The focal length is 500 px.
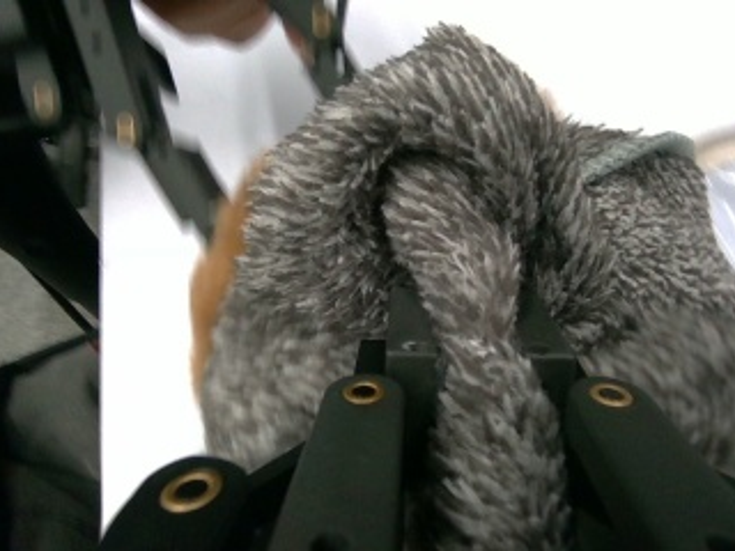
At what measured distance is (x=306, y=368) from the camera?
9.3 centimetres

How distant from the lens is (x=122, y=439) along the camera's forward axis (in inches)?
9.36

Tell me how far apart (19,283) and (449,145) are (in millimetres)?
1326

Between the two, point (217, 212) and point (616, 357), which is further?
point (217, 212)

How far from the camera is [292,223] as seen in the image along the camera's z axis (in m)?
0.09

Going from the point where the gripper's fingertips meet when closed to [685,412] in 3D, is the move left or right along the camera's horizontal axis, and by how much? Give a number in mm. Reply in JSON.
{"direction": "right", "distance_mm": 37}

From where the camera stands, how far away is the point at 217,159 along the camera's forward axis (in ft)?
0.96

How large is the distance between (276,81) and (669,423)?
0.987 feet

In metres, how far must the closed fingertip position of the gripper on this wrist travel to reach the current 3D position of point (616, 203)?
0.05

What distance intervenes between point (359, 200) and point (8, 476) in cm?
31.5

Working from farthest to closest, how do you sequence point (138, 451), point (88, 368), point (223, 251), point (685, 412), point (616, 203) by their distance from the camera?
point (88, 368), point (138, 451), point (223, 251), point (616, 203), point (685, 412)

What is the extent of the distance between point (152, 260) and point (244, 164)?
0.07 m

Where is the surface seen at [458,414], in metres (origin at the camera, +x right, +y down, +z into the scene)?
(0.013, 0.020, 0.071)

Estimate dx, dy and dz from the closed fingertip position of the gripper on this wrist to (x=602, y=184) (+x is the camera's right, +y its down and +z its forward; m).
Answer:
(0.037, -0.028, 0.002)

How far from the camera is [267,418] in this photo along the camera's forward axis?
0.09m

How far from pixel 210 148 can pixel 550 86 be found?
0.20 meters

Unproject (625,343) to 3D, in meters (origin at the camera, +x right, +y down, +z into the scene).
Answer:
(0.050, 0.013, 0.093)

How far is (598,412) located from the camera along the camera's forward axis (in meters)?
0.06

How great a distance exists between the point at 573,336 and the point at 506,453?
0.04 metres

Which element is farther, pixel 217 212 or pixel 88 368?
pixel 88 368

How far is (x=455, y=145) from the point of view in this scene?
0.08 metres

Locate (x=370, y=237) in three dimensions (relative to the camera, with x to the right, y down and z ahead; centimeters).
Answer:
(0.1, -0.7, 9.5)

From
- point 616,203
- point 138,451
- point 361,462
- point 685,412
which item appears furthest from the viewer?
point 138,451

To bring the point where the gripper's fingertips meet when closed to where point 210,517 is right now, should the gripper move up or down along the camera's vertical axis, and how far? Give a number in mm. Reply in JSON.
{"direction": "down", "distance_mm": 19}

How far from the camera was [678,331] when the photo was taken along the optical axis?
92 millimetres

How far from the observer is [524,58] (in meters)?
0.28

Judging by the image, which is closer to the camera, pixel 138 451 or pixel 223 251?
pixel 223 251
